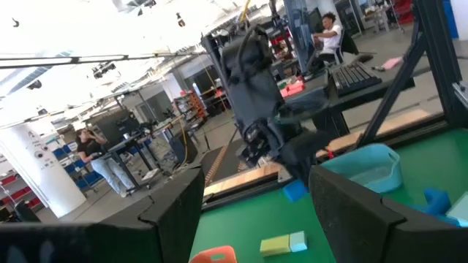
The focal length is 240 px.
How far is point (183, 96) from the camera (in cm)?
526.1
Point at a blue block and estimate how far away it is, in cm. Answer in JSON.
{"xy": [295, 190], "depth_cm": 41.3}
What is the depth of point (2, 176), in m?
4.145
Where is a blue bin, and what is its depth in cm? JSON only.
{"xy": [368, 165], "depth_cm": 54.5}
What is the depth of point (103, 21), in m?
3.780
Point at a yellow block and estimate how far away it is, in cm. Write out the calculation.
Location: (273, 245)
Edges: (260, 248), (288, 243)
Size in pixels = √((288 − 260)² + (248 − 243)²) = 28 px
True size ≈ 5.7 cm
Distance from the camera = focal length × true size / size in pixels = 240 × 5.7 / 28 = 48.9 cm
